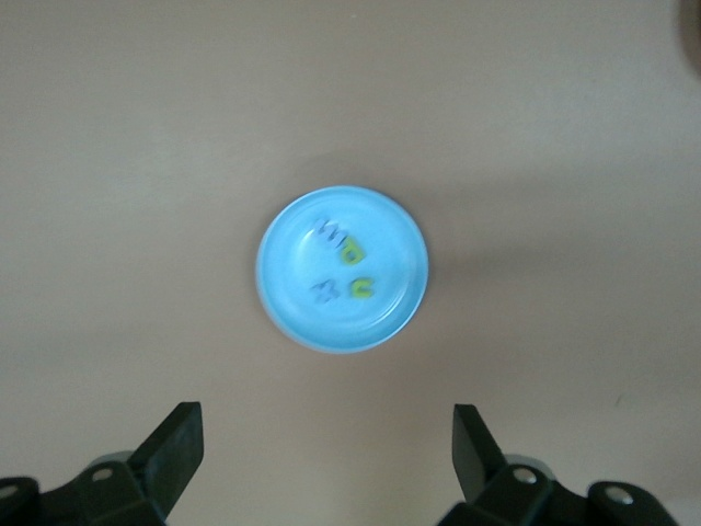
**Question:** State the lateral offset of the blue plate @ (290,263) with respect to the gripper tips. Report lengths in centimetres. Format: JSON Use signs: + is right.
**Answer:** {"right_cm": -6.7}

**Question:** What is the remaining forward travel for the fingers to reach the blue plate @ (290,263) in centimetres? Format: JSON
**Answer:** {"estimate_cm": 35.8}

**Question:** To center the gripper's aim on the blue plate @ (290,263), which vertical direction in the camera picture? Format: JSON
**Answer:** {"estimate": "up"}

